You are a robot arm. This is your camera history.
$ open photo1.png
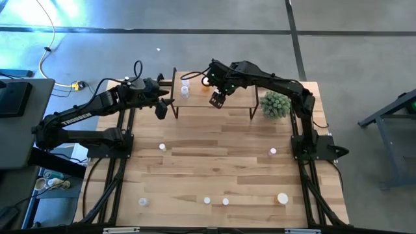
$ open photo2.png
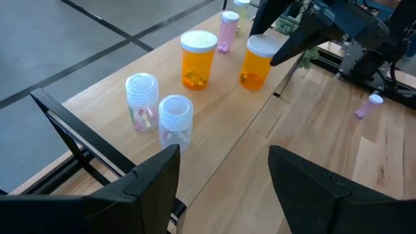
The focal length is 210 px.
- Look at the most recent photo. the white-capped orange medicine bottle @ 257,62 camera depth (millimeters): 279
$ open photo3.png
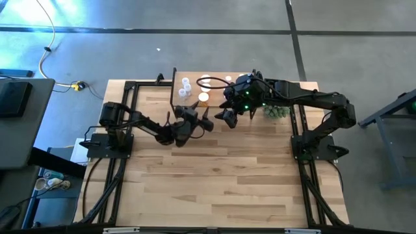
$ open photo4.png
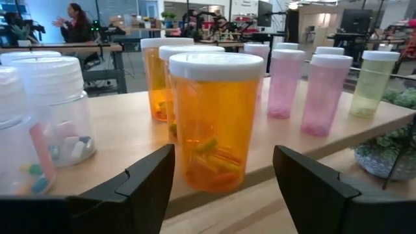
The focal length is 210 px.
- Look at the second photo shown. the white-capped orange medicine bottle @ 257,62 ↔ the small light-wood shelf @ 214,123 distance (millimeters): 100
